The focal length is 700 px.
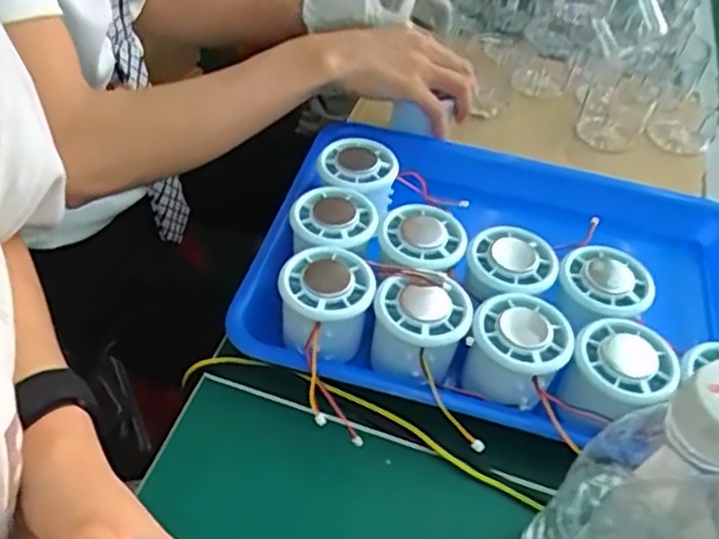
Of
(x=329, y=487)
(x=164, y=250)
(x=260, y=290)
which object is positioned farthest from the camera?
(x=164, y=250)

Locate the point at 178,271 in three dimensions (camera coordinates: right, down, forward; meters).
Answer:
(-0.189, 0.002, 0.721)

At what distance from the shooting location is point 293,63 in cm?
49.8

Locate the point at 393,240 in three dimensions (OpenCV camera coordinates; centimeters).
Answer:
(2.1, -1.8, 43.2)

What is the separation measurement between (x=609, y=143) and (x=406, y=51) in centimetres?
20.2

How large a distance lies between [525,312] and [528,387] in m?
0.043

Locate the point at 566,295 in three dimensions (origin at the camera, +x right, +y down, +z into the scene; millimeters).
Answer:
(123, 15, 421)

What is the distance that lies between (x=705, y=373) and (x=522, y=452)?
0.549ft

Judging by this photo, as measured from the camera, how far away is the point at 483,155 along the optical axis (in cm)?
53.5

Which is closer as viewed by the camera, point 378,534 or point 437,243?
point 378,534

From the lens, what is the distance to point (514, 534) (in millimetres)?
376

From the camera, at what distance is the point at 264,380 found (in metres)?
0.419

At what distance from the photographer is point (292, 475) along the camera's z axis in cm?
39.8

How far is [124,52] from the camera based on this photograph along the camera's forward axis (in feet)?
2.094

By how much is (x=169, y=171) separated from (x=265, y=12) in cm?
26.5

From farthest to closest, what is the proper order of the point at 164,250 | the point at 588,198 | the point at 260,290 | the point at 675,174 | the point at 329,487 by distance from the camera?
the point at 164,250 > the point at 675,174 > the point at 588,198 > the point at 260,290 > the point at 329,487

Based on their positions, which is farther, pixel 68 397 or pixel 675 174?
pixel 675 174

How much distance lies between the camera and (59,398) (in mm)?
354

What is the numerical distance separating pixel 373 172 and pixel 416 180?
32 millimetres

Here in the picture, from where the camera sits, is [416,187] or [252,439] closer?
[252,439]

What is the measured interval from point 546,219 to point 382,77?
0.175m

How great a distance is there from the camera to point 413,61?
0.526 meters

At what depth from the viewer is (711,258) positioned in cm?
55.2
